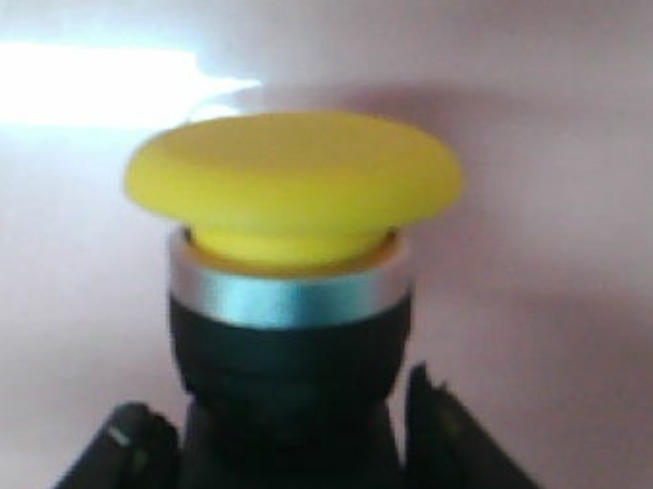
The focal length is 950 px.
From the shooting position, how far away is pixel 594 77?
17.0 cm

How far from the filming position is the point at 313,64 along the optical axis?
16.9 centimetres

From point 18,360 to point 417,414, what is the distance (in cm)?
9.7

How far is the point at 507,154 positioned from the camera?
0.567 feet

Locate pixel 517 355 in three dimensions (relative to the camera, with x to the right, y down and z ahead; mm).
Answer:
(35, 21, 180)

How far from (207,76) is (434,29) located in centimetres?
4.1

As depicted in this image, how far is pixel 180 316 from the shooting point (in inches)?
4.33

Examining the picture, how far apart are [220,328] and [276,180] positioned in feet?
0.058

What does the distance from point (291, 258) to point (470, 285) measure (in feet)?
0.258

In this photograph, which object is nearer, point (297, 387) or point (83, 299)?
point (297, 387)

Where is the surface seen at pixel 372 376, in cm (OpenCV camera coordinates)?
(0.5, 1.5, 11.0)

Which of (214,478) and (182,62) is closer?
(214,478)

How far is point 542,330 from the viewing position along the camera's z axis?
0.588ft

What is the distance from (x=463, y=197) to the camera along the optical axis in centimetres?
17.4

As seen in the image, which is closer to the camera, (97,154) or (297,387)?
(297,387)

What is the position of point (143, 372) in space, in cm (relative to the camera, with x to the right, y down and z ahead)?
(-3.5, 2.4, 17.9)

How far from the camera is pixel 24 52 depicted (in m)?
0.167

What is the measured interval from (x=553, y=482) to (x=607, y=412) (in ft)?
0.055

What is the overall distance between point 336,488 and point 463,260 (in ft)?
0.256

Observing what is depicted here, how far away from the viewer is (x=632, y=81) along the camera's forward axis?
171mm

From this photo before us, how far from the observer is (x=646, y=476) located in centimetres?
18.6
